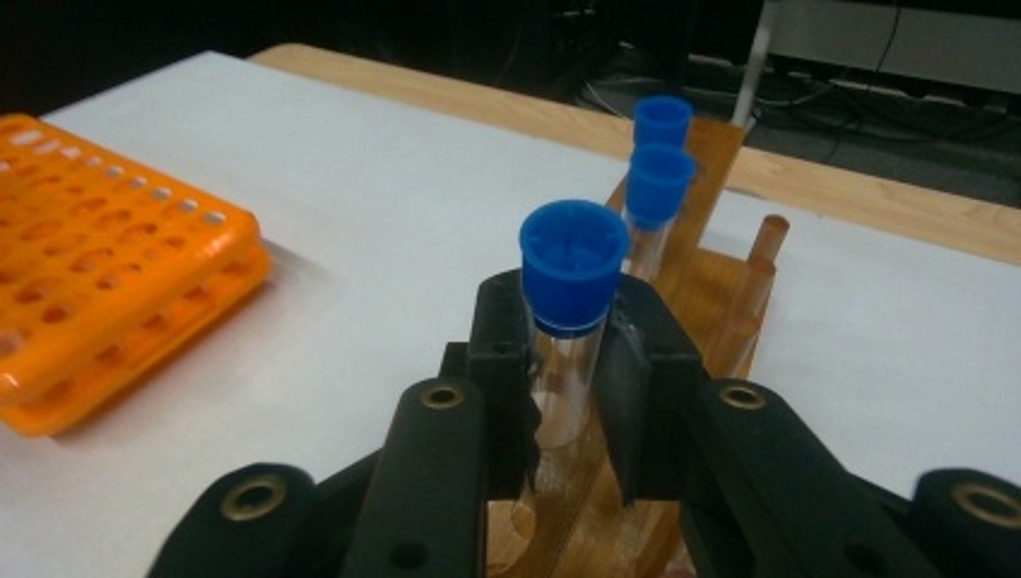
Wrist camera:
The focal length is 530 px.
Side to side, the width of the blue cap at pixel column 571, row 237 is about 12 mm.
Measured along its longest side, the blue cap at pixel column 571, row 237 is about 19 mm.
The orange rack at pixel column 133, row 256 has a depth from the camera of 236 mm.
